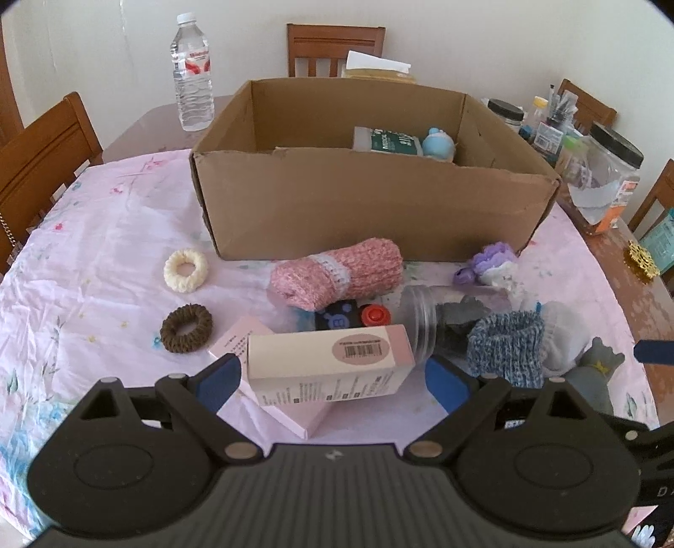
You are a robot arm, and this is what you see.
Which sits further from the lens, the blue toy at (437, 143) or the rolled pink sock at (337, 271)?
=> the blue toy
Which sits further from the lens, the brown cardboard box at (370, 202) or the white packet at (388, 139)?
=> the white packet
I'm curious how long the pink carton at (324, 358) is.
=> roughly 3.1 in
